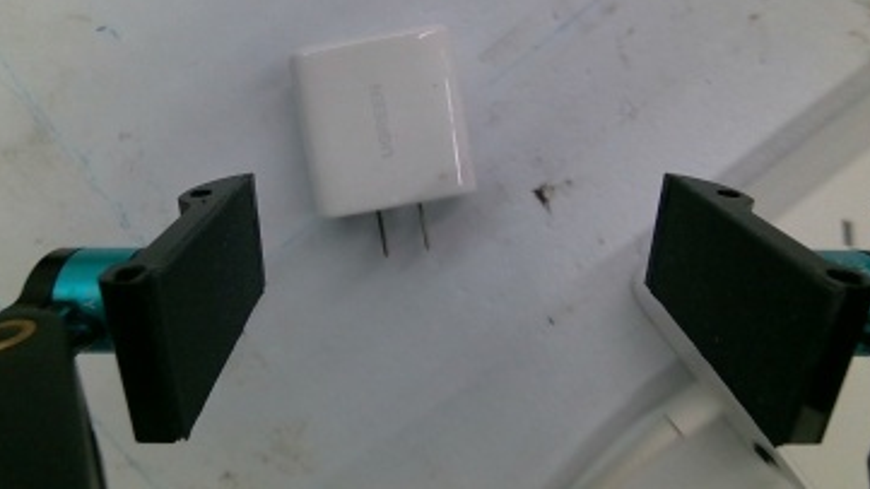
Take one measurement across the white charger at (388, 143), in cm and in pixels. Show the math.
Actual span ≈ 4.4 cm
Edges: (308, 157), (463, 131)
Span in the image = sqrt((463 - 308)^2 + (157 - 131)^2) = 157 px
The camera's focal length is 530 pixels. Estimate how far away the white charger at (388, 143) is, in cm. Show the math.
Depth = focal length * actual span / span in the image = 530 * 4.4 / 157 = 14.9 cm
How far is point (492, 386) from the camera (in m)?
0.178
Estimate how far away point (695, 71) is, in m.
0.172
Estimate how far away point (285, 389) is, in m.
0.177
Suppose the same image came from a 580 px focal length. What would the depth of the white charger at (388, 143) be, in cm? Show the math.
Depth = focal length * actual span / span in the image = 580 * 4.4 / 157 = 16.3 cm
